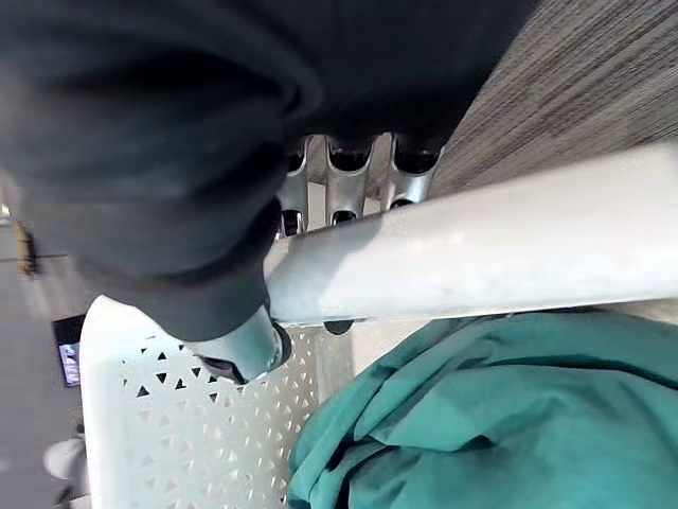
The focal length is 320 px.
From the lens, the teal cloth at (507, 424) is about 15.6 cm away.
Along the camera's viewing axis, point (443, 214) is 7.7 cm out.
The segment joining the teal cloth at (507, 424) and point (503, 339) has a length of 4.3 cm.
